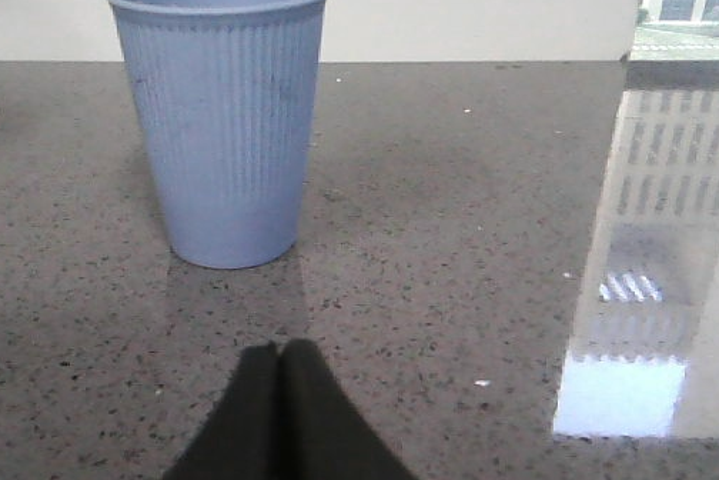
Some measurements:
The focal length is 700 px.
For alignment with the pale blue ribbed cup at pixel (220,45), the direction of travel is left.
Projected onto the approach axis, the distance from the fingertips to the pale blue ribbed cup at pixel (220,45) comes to 13.7 cm.
